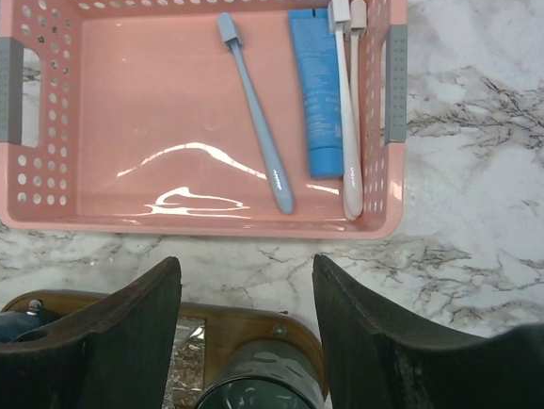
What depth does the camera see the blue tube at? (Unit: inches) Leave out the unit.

12.3

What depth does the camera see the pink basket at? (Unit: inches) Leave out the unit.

13.7

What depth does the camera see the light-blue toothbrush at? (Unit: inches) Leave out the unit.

12.7

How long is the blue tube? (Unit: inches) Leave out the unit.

5.9

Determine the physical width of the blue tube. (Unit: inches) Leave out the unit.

1.1

